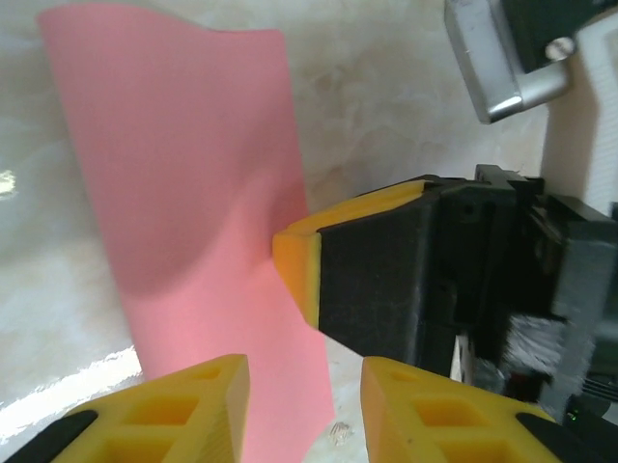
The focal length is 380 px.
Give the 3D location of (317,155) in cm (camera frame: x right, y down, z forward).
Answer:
(0.6, -3.5, 16.8)

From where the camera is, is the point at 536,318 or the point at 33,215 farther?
the point at 33,215

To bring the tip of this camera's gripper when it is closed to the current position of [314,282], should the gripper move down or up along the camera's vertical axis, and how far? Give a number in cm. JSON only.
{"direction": "up", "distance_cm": 2.0}

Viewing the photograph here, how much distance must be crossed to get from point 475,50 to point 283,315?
12.6cm

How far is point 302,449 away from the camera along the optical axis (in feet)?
0.643

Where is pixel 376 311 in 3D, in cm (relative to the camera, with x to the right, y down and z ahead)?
(2.2, 2.2, 11.2)

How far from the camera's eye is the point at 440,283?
0.104 m

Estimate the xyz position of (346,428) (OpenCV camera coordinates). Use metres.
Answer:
(0.024, 0.109, 0.212)

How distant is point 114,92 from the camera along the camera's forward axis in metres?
0.122

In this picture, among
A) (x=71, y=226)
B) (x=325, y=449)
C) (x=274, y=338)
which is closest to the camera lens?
(x=71, y=226)

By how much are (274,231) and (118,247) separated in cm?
6.2

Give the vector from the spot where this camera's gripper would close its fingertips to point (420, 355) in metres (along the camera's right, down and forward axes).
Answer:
(0.034, 0.001, 0.017)

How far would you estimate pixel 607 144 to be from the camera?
9.0cm

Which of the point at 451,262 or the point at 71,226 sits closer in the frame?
the point at 451,262

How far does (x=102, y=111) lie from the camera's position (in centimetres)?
12.1

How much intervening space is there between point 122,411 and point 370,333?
7.2cm

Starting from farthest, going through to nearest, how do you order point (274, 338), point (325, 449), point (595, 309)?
point (325, 449) → point (274, 338) → point (595, 309)

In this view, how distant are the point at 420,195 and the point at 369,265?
0.085 feet

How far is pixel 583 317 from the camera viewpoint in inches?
3.17

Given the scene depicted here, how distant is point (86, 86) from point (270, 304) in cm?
10.7

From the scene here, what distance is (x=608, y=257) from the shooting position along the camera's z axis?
0.076 m

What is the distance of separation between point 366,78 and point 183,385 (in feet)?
0.498

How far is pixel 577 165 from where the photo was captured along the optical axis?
98 millimetres

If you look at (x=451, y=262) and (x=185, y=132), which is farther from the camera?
(x=185, y=132)

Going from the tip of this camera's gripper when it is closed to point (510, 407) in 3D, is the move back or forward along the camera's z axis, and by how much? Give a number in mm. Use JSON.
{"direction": "back", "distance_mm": 29}

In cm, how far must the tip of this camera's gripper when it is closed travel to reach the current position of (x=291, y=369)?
9.4

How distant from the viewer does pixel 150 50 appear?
0.126 m
